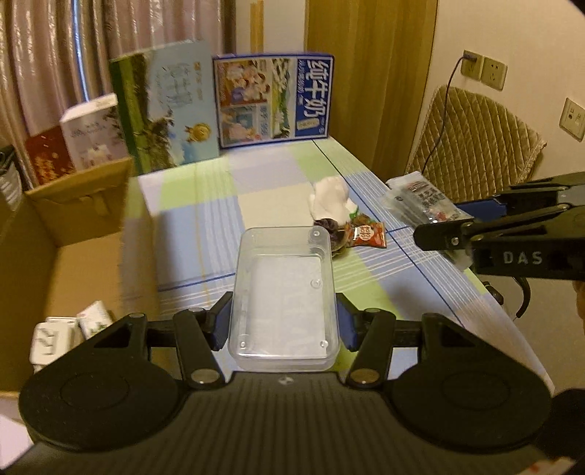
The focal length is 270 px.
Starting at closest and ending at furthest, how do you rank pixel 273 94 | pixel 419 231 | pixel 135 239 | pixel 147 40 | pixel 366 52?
pixel 419 231, pixel 135 239, pixel 273 94, pixel 366 52, pixel 147 40

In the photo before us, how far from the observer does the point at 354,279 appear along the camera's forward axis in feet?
1.20

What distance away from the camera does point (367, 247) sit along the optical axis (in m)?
0.41

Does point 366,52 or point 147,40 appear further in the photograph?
point 147,40

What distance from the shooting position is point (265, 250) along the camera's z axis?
156 mm

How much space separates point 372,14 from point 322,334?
85.2 centimetres

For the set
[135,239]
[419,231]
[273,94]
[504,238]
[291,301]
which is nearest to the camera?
[504,238]

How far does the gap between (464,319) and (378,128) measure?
75.3 cm

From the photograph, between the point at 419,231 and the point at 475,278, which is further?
the point at 475,278

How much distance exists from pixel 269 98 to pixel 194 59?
20.5 centimetres

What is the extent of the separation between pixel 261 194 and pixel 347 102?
0.48 metres

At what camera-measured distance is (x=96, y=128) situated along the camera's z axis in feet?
1.40

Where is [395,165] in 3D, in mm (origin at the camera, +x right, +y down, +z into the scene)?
(451, -271, 1032)

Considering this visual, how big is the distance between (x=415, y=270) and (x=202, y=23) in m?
1.46

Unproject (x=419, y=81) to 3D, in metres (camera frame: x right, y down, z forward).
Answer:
(0.487, -0.546, 0.798)

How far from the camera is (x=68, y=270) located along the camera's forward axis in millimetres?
342

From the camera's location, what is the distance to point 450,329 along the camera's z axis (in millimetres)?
73

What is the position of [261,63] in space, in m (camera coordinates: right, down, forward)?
(-0.054, -0.369, 0.517)

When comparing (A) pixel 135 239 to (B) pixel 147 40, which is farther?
(B) pixel 147 40

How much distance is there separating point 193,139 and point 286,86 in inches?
9.56

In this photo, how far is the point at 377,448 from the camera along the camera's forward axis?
0.04 metres

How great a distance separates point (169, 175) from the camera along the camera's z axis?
1.797 feet

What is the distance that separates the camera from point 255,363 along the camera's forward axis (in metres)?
0.12
